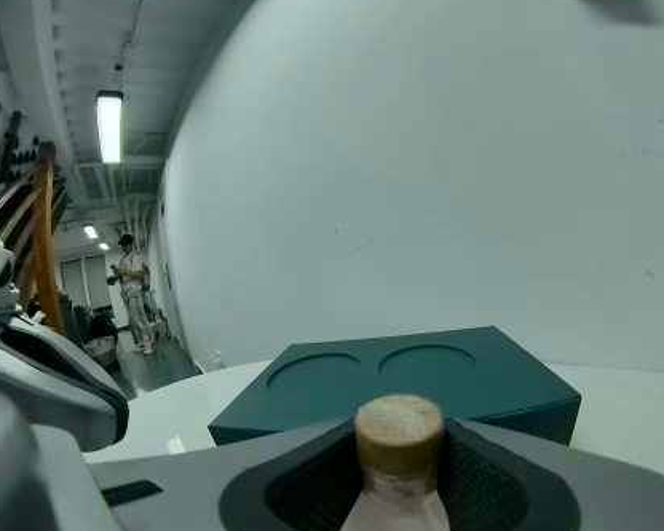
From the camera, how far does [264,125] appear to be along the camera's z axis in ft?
2.417

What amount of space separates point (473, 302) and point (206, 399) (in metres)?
0.414

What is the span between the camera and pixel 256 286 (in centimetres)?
85.3

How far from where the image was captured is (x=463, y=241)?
309 mm

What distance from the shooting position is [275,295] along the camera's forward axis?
75.4cm

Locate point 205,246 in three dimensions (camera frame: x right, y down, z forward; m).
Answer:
(-0.703, -0.117, 1.351)

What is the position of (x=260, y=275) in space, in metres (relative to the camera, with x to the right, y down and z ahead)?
(-0.233, 0.028, 0.814)

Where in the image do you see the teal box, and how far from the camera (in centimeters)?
(399, 381), 15.4 centimeters

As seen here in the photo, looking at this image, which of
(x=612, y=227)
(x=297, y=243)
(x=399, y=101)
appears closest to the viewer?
(x=612, y=227)

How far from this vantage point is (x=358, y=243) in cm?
46.7

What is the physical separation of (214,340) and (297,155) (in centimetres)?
133.6

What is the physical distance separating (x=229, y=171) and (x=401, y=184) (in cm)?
82.9

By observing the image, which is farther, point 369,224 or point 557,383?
point 369,224

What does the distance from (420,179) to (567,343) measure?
0.321 meters

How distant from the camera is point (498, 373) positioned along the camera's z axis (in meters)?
0.130

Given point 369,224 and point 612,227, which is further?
point 369,224

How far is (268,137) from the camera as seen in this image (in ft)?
2.344

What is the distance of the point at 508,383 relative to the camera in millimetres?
116
